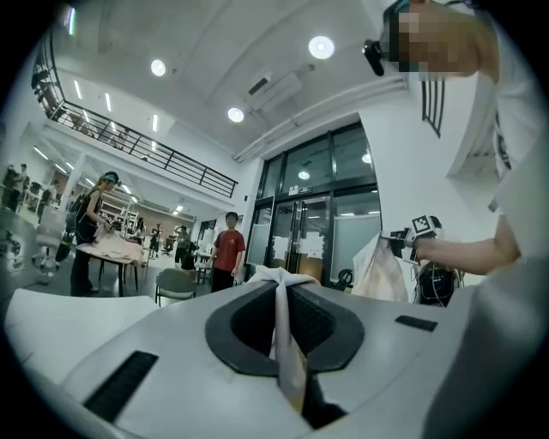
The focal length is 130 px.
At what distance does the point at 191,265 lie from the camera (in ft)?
9.539

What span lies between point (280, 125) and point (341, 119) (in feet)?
5.839

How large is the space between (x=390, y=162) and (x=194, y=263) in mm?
4892

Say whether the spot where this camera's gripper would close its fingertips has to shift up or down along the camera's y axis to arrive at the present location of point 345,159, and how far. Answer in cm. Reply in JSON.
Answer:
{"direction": "up", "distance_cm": 145.8}

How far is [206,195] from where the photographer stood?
160.41 inches

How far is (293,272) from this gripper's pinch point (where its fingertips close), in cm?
286.9

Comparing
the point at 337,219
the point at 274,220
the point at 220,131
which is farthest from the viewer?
the point at 220,131

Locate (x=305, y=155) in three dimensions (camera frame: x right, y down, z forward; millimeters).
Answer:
(856, -1881, 3647)

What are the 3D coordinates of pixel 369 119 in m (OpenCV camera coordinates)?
(2.082, -2.234, 2.148)

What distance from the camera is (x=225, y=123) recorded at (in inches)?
171.47

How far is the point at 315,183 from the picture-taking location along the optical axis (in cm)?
313.6

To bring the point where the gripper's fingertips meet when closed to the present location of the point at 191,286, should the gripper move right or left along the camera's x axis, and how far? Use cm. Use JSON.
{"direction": "left", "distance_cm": 95.1}

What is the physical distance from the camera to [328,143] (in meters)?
3.051

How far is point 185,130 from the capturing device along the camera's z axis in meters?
3.678

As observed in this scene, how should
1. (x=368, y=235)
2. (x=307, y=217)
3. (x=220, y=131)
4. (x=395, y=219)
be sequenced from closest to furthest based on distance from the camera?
(x=395, y=219)
(x=368, y=235)
(x=307, y=217)
(x=220, y=131)

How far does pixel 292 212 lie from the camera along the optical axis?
3.176 m

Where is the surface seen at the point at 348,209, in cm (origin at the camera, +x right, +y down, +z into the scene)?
(142.5, -16.4, 240.4)

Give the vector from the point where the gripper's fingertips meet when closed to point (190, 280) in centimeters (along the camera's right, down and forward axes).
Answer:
(-93.5, 62.4, 105.1)

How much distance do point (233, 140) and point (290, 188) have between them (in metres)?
3.386

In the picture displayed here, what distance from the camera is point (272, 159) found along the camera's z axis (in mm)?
4705

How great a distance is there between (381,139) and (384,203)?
137.3cm

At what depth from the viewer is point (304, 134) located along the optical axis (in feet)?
11.105

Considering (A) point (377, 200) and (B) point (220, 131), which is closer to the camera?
(A) point (377, 200)

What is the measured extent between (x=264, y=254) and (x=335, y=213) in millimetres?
2123

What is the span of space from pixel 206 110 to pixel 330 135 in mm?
4690

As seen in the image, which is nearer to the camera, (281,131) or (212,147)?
(281,131)

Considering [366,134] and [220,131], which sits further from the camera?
[220,131]
